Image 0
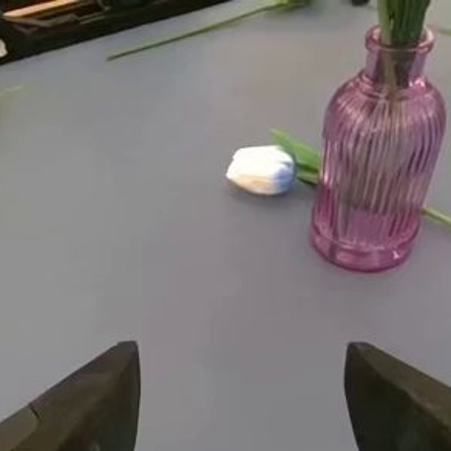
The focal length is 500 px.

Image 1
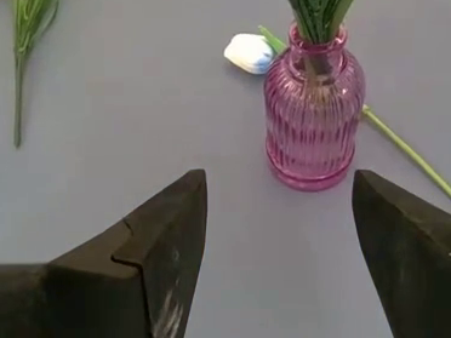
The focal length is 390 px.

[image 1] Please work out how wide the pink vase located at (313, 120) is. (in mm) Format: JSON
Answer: {"result_mm": 56}
